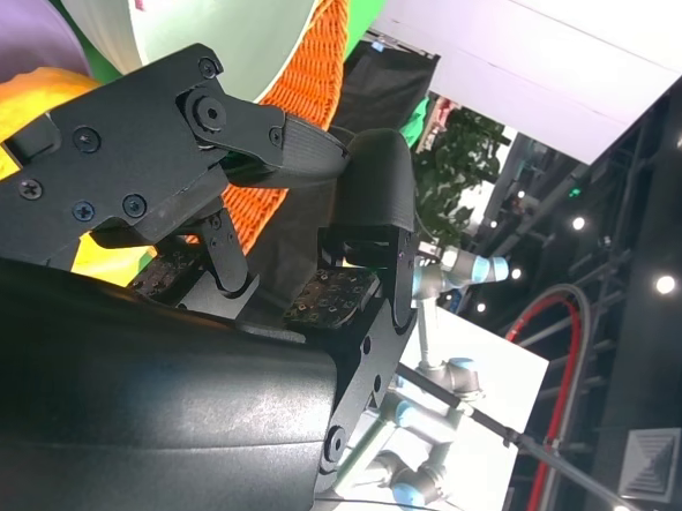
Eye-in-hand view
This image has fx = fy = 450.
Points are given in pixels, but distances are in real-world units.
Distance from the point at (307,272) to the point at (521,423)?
around 140 centimeters
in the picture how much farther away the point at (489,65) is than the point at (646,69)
around 33 centimeters
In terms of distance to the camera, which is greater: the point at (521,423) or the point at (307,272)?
the point at (521,423)
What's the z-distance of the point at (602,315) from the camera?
around 386 centimeters
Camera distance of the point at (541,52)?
around 227 centimeters
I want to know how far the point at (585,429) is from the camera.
around 342 centimeters
